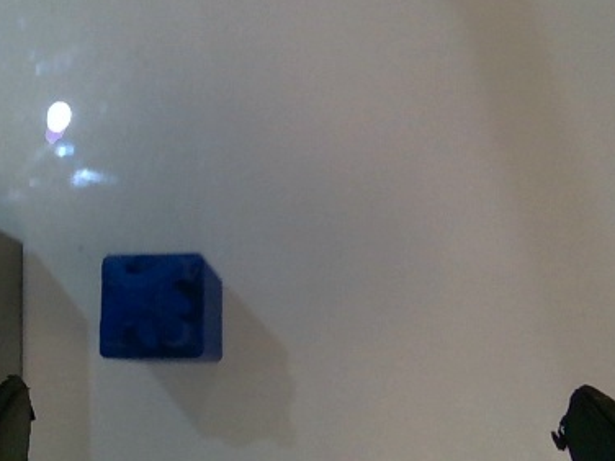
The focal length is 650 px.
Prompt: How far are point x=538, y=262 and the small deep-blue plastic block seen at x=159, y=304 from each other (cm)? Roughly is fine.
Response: 21cm

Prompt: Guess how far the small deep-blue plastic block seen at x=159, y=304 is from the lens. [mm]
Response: 272mm

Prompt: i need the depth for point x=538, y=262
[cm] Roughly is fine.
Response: 36cm

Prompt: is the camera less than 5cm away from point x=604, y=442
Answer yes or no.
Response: no

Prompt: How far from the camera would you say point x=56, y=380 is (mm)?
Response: 335mm

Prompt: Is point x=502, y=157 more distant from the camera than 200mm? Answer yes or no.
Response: yes

